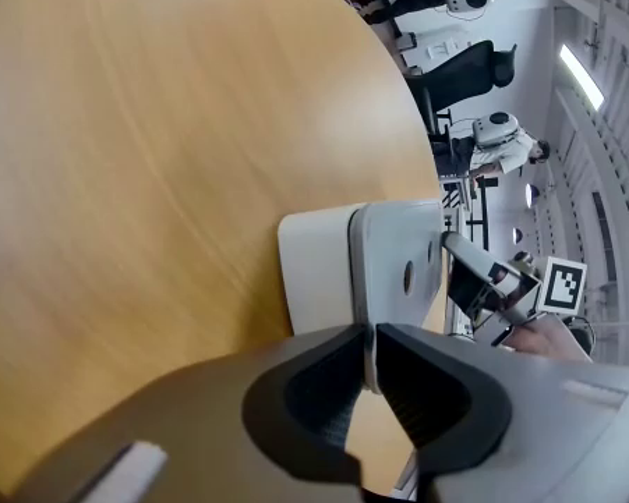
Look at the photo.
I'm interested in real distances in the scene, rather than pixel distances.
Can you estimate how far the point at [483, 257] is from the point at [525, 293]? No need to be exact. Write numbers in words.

sixty-five millimetres

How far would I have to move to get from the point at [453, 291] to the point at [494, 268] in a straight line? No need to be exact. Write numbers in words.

seventy-one millimetres

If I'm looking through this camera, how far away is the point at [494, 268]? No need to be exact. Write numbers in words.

one hundred eighty-five millimetres

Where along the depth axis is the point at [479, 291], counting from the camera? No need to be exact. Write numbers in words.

two hundred twenty millimetres

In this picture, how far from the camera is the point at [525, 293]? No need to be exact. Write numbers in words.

one hundred sixty-one millimetres

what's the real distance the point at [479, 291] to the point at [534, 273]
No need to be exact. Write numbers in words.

seventy-four millimetres

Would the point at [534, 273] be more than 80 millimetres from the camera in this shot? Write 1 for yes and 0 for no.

1

